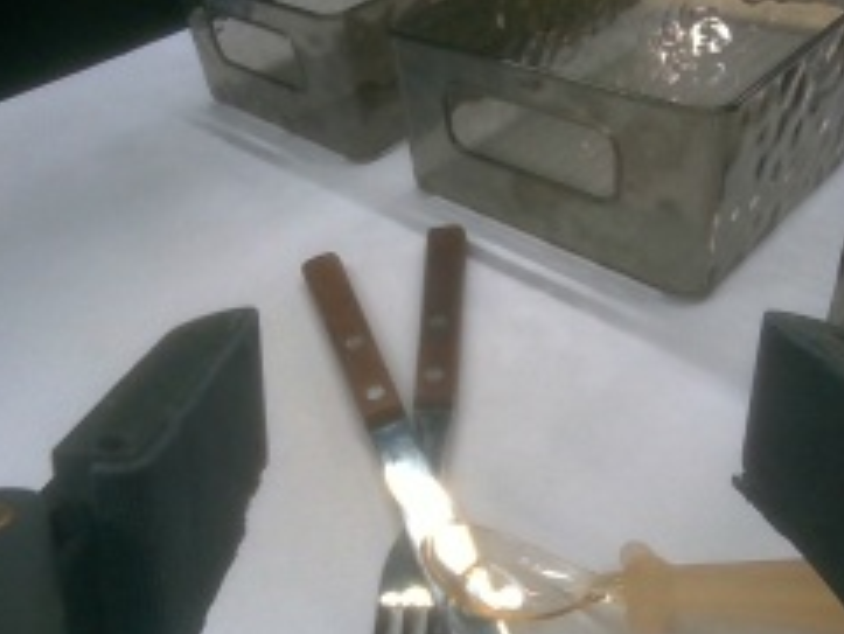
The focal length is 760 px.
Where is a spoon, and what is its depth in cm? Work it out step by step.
Position in the image: (506, 579)
Edge pixels: (637, 631), (647, 548)
Span in the image = sqrt((647 - 637)^2 + (631 - 548)^2) = 84 px
Real span ≈ 2.0 cm
Distance from the camera = focal length * real span / span in the image = 760 * 2.0 / 84 = 18.1 cm
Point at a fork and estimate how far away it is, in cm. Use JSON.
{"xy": [404, 597], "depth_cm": 20.0}
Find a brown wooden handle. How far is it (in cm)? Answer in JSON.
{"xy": [372, 390], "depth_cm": 24.7}
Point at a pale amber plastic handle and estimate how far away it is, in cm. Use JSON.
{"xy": [744, 593], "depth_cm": 17.8}
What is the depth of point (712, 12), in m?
0.476
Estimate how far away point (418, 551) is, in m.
0.210
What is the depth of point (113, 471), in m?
0.064
